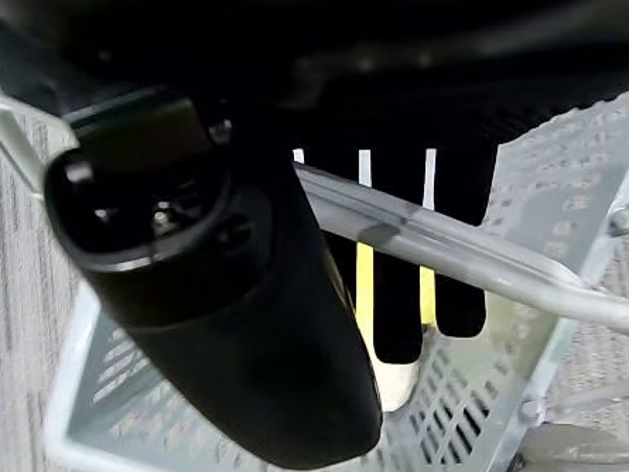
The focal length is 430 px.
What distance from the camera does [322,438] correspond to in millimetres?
84

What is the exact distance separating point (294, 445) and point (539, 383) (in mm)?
197

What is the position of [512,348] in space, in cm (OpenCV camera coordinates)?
(12.5, 7.0, 25.0)

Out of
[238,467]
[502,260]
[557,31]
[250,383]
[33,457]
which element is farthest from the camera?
[33,457]

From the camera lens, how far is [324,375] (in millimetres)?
76

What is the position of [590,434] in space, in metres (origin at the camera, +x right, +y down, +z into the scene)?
(0.174, 0.125, 0.239)

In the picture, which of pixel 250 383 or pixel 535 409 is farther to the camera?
pixel 535 409

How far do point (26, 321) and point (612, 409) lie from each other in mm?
920

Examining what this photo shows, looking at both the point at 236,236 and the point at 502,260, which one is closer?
the point at 236,236

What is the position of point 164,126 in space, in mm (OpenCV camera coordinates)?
(-18, -13, 58)

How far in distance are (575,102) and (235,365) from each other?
65 millimetres

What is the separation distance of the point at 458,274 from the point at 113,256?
84 millimetres

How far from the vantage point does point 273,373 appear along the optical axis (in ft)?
0.233

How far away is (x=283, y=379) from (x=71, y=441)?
9.81 inches

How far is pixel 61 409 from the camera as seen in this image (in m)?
0.261

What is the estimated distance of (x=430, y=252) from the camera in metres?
0.111

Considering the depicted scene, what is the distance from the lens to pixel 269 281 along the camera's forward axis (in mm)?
64

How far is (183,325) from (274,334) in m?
0.013

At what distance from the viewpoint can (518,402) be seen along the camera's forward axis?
0.231 m

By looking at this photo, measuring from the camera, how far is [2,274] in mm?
774

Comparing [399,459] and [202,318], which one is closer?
[202,318]

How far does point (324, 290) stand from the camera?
0.240ft

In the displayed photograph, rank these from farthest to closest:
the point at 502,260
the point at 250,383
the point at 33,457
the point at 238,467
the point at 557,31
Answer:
the point at 33,457, the point at 238,467, the point at 502,260, the point at 250,383, the point at 557,31
